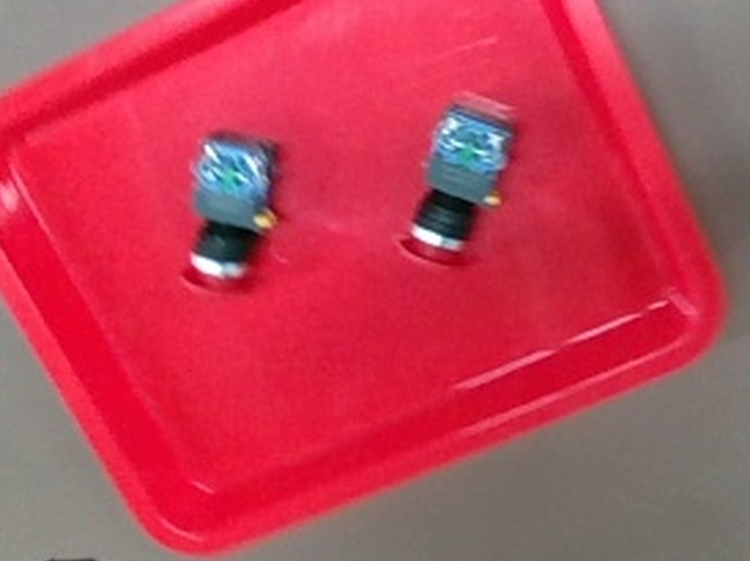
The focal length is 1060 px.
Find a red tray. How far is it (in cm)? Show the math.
Location: (362, 365)
Endpoints: (51, 373), (631, 83)
Size in pixels = √((631 − 51)² + (373 − 83)²) = 648 px
Actual size ≈ 33.0 cm
Depth = focal length × actual size / size in pixels = 1060 × 33.0 / 648 = 54.0 cm
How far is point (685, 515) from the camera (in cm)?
57.5
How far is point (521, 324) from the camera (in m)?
0.553
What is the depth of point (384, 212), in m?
0.543
